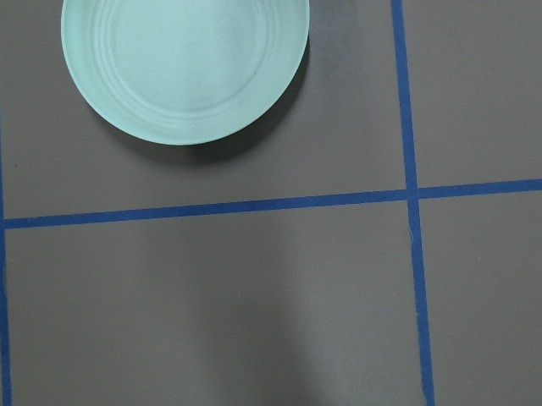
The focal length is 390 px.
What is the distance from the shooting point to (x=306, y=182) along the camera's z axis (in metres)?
0.373

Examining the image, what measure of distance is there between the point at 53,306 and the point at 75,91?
21.7cm

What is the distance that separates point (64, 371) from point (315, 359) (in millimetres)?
249

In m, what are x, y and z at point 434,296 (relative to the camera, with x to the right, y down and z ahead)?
(0.153, 0.089, 0.364)

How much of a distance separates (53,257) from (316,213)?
26.5 cm

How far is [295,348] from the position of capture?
0.373 m

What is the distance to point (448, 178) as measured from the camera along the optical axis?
1.194 ft

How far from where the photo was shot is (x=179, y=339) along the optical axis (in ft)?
1.250

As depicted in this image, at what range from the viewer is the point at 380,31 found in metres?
0.370

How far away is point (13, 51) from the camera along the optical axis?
1.306 ft

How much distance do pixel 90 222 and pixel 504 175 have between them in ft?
1.309

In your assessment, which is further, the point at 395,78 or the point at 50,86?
the point at 50,86

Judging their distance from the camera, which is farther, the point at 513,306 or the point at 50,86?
the point at 50,86

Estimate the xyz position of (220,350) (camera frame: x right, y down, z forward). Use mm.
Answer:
(-49, 144, 378)

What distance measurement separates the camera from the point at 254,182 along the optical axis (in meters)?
0.377

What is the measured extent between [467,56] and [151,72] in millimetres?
300

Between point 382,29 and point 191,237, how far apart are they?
27.0 centimetres

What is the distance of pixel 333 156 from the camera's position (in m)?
0.372

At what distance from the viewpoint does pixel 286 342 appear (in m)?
0.374

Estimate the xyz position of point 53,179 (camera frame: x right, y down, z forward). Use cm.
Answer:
(-21.8, -2.2, 39.2)

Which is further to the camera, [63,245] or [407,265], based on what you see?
[63,245]
